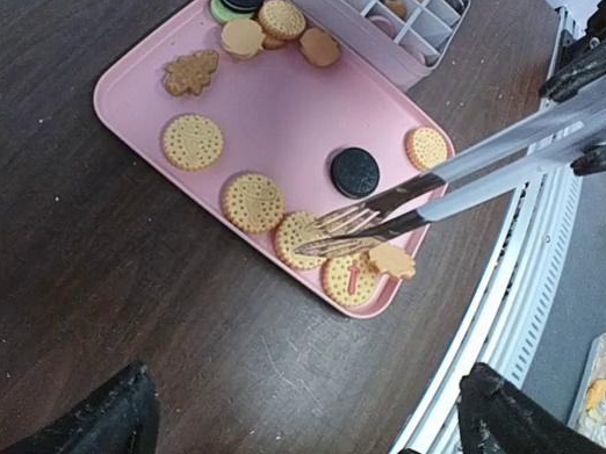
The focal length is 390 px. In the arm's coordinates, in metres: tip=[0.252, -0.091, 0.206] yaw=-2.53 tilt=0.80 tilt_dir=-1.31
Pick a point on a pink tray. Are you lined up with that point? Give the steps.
Pink tray: pixel (286, 114)
Where the gripper would land if it went straight down: (218, 336)
Error right in the picture ≈ 0.048 m
Error up in the picture ≈ 0.190 m
Picture right, in the arm's axes = (cos(yaw), sin(yaw)) = (cos(-2.53), sin(-2.53)) = (-0.819, -0.574)
Picture up, in the arm's axes = (-sin(yaw), cos(yaw)) = (0.574, -0.819)
Move = error right × picture right + error up × picture up = 0.048 × (-0.819, -0.574) + 0.190 × (0.574, -0.819) = (0.070, -0.183) m
Target = tip + move = (0.252, -0.091) + (0.070, -0.183) = (0.322, -0.274) m
Distance to move = √(0.070² + (-0.183)²) = 0.196 m
Lined up (within 0.02 m)? 0.196 ≥ 0.02, so no
